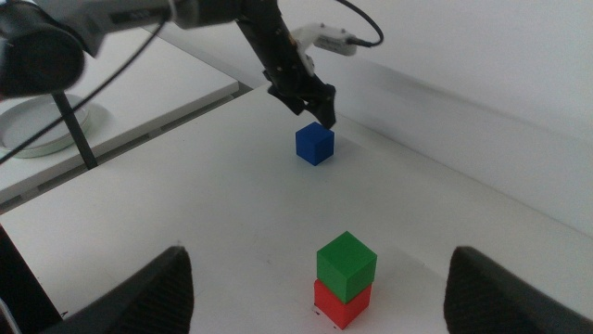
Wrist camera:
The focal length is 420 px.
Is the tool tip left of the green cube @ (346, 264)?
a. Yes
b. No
a
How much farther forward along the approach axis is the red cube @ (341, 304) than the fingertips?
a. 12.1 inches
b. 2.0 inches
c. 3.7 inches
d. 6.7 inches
a
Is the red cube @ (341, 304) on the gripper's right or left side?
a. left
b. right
b
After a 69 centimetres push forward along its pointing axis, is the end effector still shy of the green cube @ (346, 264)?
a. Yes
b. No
b
